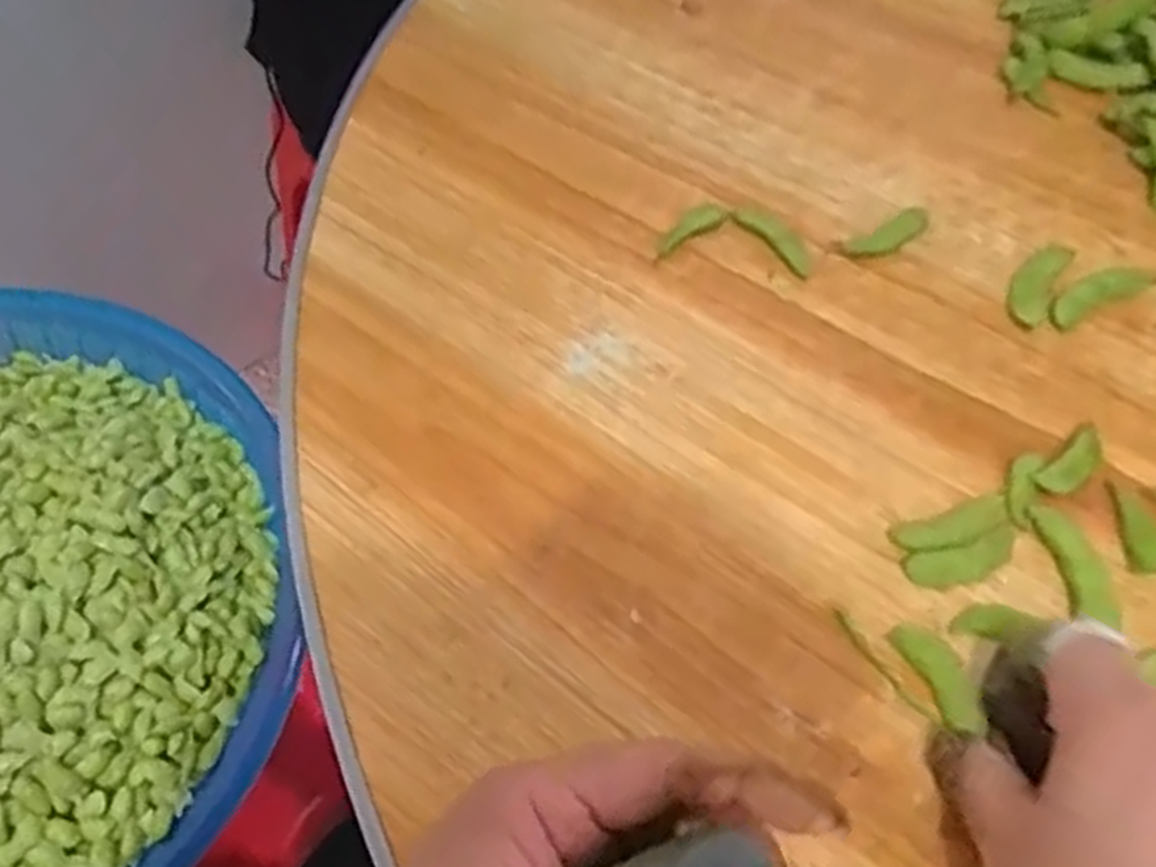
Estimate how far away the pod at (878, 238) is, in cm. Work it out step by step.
Endpoints: (842, 253), (925, 210)
Actual span ≈ 4.0 cm
Apparent span = √((925 - 842)² + (253 - 210)²) = 93 px
Focal length ≈ 1030 px
Depth = focal length × actual span / apparent span = 1030 × 4.0 / 93 = 44.3 cm
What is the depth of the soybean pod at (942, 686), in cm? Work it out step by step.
Endpoints: (906, 624), (980, 734)
Actual span ≈ 4.3 cm
Apparent span = √((980 - 906)² + (734 - 624)²) = 133 px
Depth = focal length × actual span / apparent span = 1030 × 4.3 / 133 = 33.3 cm
